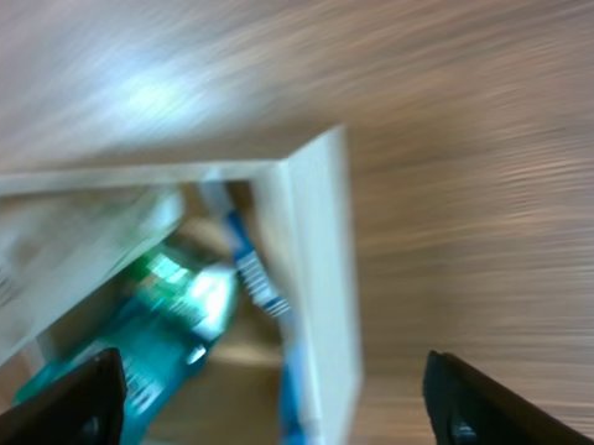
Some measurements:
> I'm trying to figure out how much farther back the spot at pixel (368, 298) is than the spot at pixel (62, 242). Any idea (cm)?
Approx. 8.7 centimetres.
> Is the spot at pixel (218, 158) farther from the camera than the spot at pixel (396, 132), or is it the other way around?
The spot at pixel (218, 158).
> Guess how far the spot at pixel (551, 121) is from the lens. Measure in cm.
Approx. 20.8 centimetres.
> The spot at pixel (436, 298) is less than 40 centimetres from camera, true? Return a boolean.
True
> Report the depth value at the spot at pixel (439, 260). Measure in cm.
Approx. 25.2 centimetres.
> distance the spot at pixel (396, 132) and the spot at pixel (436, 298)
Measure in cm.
Approx. 11.0 centimetres.
